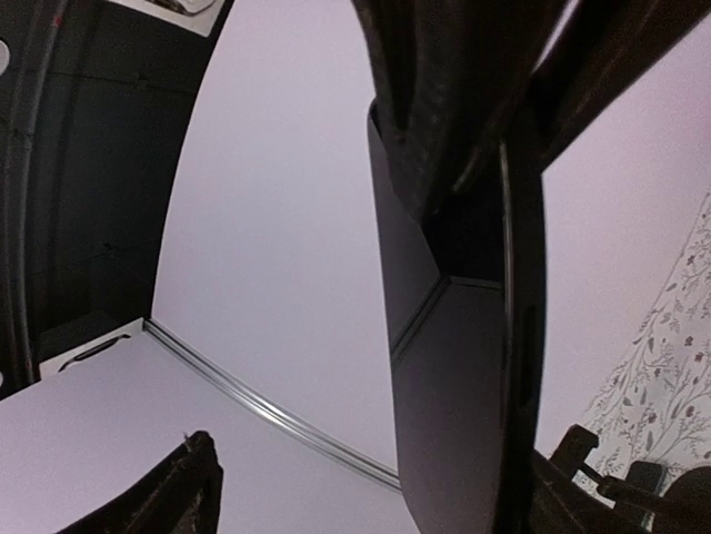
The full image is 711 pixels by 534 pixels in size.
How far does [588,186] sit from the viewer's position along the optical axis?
50.9cm

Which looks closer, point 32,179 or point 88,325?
point 32,179

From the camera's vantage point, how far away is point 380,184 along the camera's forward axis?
0.111 meters

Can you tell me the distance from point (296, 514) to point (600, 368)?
60.3 cm

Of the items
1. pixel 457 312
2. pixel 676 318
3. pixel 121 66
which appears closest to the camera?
pixel 457 312

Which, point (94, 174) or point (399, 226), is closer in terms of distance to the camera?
point (399, 226)

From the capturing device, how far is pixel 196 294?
80.2 centimetres

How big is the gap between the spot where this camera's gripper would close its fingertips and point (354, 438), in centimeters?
72.6

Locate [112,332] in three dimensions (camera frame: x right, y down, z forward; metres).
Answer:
(-1.902, 0.558, 2.576)

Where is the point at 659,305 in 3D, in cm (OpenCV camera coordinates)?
(50.7, 7.2, 48.0)

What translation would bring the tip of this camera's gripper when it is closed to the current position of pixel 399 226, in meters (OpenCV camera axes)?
(0.012, -0.061, 0.007)

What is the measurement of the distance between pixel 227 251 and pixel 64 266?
2510 millimetres

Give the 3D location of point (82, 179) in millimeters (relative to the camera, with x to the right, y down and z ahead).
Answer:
(-1941, -593, 2222)

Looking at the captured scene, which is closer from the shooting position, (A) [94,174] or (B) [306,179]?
(B) [306,179]

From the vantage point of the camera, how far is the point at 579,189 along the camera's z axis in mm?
516

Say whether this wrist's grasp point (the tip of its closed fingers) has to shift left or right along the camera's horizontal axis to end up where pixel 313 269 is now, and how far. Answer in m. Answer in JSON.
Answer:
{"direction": "left", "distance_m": 0.070}

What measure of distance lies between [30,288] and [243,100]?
2631 millimetres

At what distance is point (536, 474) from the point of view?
6.7 centimetres

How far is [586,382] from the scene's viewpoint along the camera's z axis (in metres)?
0.565

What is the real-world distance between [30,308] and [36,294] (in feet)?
0.428

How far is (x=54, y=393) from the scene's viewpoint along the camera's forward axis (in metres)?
0.557

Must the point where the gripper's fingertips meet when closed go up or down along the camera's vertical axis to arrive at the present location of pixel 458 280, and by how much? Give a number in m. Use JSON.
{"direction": "up", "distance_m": 0.048}

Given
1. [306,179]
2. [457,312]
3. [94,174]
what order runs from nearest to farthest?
1. [457,312]
2. [306,179]
3. [94,174]

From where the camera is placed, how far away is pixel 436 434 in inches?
4.06

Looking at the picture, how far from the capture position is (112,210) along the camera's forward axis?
2.575 m

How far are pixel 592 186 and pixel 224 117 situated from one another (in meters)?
0.678

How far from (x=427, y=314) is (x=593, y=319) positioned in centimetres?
59.9
